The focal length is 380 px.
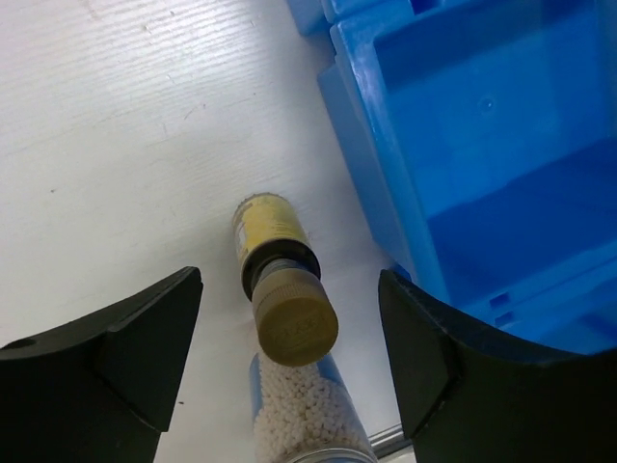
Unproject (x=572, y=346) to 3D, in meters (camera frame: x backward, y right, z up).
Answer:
(-0.320, 0.231, -0.095)

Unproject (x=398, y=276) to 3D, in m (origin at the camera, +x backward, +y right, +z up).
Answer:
(-0.131, 0.034, -0.014)

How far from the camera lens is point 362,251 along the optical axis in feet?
0.95

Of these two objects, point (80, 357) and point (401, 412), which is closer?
point (80, 357)

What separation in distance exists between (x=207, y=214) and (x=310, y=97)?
0.11m

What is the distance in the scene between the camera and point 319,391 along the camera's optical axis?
0.660 ft

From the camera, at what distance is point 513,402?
5.4cm

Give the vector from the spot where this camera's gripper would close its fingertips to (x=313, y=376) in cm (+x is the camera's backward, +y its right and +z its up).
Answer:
(-6.3, 1.2, -6.3)

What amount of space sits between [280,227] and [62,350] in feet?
0.44

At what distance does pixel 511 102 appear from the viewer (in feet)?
0.90

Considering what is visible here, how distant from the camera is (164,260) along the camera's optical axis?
266 millimetres

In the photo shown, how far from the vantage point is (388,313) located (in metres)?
0.13

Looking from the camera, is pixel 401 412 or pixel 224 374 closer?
pixel 401 412

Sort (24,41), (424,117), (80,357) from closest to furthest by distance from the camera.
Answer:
(80,357), (24,41), (424,117)

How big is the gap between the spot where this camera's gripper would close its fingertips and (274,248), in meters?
0.03

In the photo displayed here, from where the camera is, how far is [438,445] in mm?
84

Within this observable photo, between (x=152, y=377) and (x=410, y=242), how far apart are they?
0.386 ft

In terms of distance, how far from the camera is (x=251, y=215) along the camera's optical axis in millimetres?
224

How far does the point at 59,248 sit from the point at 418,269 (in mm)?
230

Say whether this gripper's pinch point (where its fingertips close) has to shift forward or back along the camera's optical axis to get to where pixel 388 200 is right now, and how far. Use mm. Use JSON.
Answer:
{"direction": "forward", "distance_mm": 23}

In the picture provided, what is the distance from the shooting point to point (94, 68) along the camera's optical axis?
0.23 meters

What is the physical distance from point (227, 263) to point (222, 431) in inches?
5.84

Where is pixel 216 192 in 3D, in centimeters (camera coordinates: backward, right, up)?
(-25.9, -5.8, 2.9)

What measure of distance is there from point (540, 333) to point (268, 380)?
262mm

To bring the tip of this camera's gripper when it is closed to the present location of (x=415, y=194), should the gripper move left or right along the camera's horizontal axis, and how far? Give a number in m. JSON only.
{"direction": "right", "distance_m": 0.055}

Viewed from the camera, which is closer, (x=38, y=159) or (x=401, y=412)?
(x=401, y=412)

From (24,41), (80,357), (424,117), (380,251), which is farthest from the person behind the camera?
(380,251)
